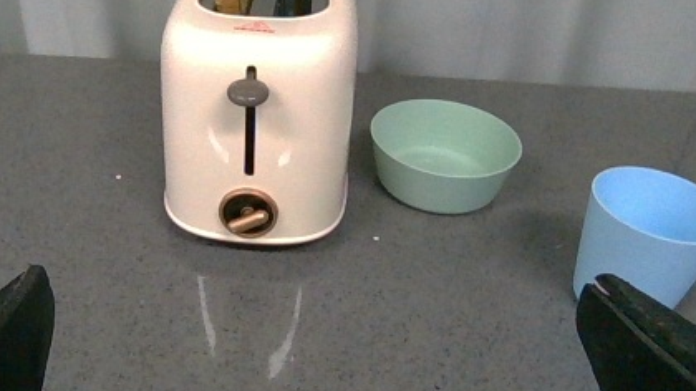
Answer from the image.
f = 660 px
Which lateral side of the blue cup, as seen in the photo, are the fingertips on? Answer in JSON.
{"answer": "left"}

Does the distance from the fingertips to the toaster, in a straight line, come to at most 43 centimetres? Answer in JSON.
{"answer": true}

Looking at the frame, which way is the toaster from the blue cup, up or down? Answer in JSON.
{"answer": "up"}

